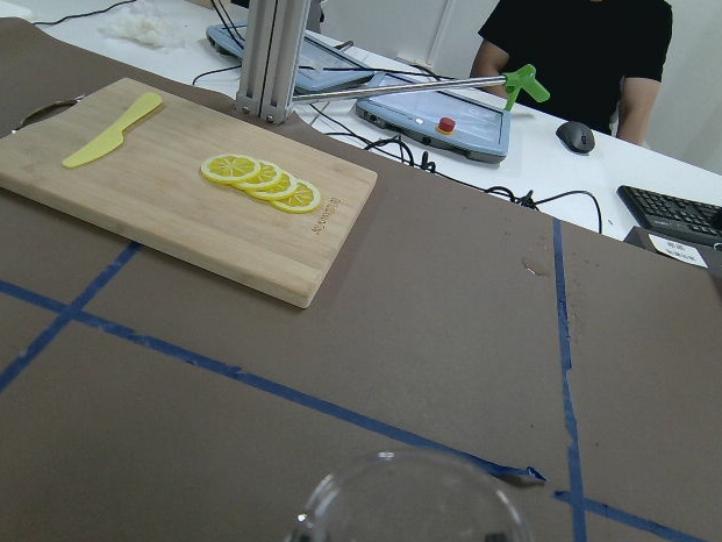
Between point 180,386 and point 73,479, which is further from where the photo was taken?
point 180,386

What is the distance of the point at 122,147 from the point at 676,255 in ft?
2.427

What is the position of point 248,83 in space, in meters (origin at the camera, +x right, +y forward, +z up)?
(-0.138, 0.655, 0.229)

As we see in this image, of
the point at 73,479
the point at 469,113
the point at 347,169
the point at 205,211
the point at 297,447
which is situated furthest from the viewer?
the point at 469,113

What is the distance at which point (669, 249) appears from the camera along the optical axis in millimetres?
782

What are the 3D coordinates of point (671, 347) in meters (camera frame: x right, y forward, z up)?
(0.320, 0.554, -0.079)

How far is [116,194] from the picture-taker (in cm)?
48.2

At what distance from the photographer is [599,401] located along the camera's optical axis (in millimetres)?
469

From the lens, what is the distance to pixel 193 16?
118.1 centimetres

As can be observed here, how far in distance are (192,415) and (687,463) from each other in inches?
15.55

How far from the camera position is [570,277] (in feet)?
1.973

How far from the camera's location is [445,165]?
3.104ft

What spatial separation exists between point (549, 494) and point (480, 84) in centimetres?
90.4

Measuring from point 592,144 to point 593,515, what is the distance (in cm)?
95.9

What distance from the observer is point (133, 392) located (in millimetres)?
361

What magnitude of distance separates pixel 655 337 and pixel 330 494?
0.396m

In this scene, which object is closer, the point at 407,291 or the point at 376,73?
the point at 407,291

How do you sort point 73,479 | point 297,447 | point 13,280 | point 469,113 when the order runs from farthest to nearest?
point 469,113 → point 13,280 → point 297,447 → point 73,479

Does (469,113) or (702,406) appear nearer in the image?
(702,406)

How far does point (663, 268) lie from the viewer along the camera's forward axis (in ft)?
2.200

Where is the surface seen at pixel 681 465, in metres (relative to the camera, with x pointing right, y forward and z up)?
(0.262, 0.439, -0.159)

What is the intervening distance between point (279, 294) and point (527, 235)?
33.5cm

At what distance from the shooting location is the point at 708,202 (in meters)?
1.124
